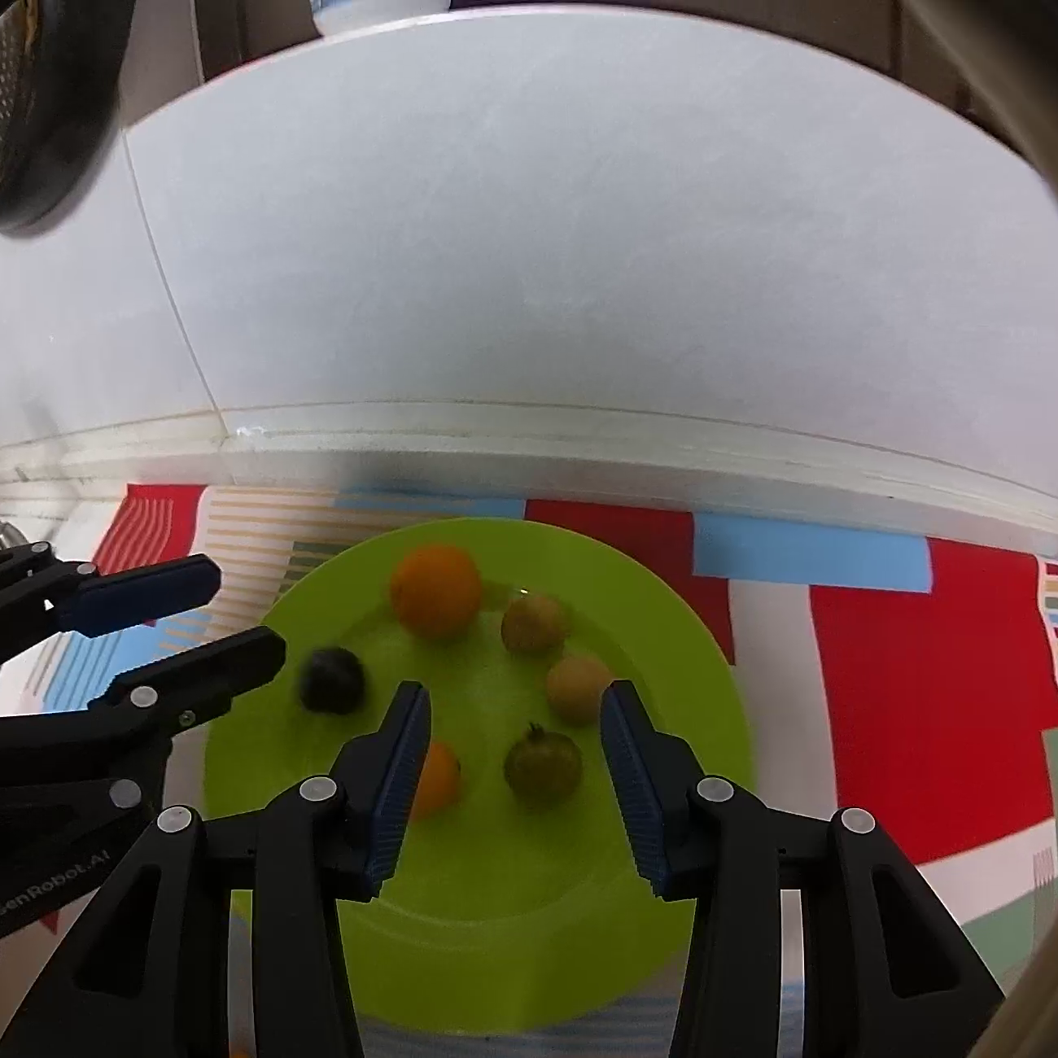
Before I do anything, I need to know how wide the large orange located at (437, 578) is.
38 millimeters
Camera distance of the dark small fruit located at (334, 681)?
183 millimeters
For the large orange located at (437, 578) and the green plate located at (509, 920), which is farther from the camera?
The large orange
